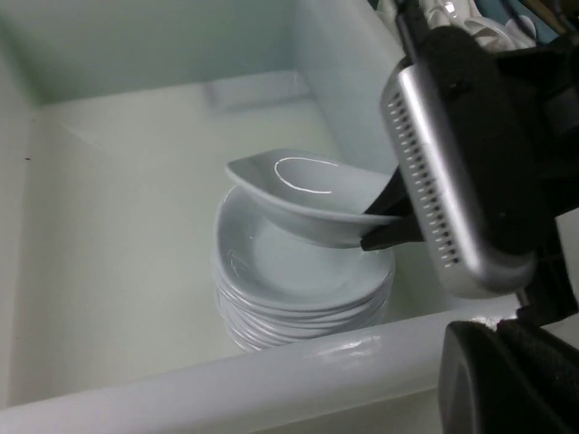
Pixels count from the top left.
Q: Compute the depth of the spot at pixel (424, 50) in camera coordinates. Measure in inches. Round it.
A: roughly 8 in
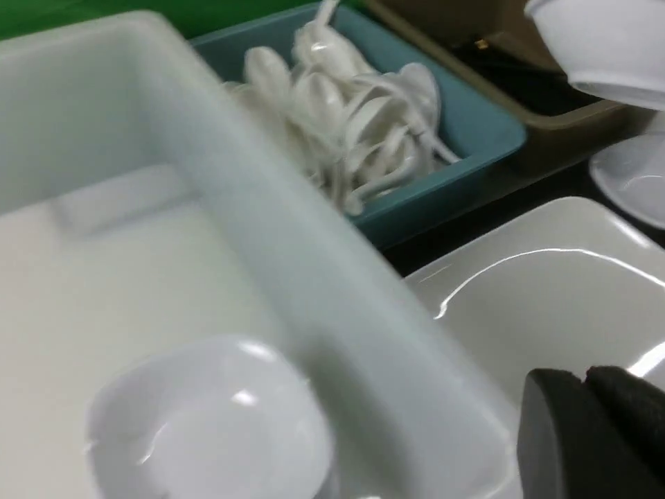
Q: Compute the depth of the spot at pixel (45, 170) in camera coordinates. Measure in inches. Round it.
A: roughly 23 in
